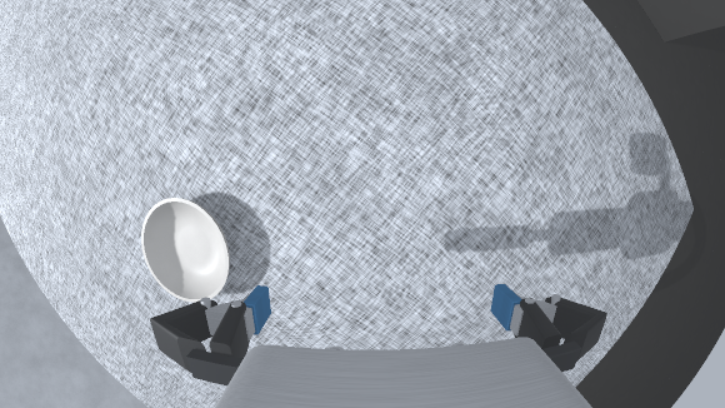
- Move the end effector until it points at the spot at pixel (194,386) — how far in each direction, sideways and vertical in cm? Roughly is fine. Digits only. Count right and down as positive.
= (-21, 19)
- fingers to the spot at pixel (246,24) how far
Use cm. Roughly is fine. Digits only.
= 23
- tool tip to the spot at pixel (68,129), in tool frame
Use cm. Roughly is fine. Digits only. Positive means right and down and forward.
= (-35, -12, 9)
- Camera distance of the bowl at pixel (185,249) in cm? Roughly is fine. Digits only.
= 23
- How much lateral travel brings the tool tip in line with the bowl in cm? Roughly is fine. Digits only. Count right as positive.
= -17
